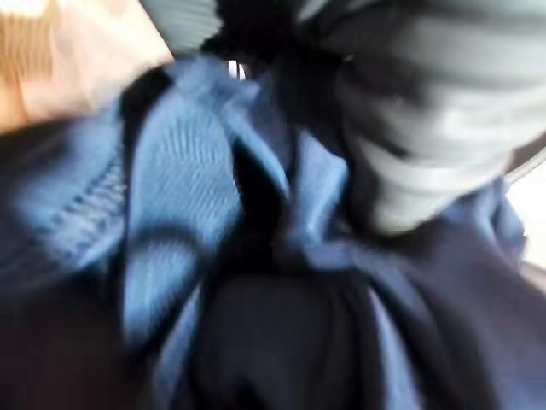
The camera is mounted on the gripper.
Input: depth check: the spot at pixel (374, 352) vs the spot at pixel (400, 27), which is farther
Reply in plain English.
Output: The farther one is the spot at pixel (400, 27).
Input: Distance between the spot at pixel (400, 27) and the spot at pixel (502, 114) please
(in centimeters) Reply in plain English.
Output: Around 4.7 centimetres.
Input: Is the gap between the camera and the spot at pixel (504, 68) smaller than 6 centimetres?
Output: No
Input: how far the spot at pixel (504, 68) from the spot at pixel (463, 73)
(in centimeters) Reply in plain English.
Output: Around 1.2 centimetres.
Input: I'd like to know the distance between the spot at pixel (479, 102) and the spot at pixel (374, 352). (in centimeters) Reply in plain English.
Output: I'd say 9.0 centimetres.
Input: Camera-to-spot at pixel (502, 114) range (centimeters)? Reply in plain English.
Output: Its depth is about 9.5 centimetres.
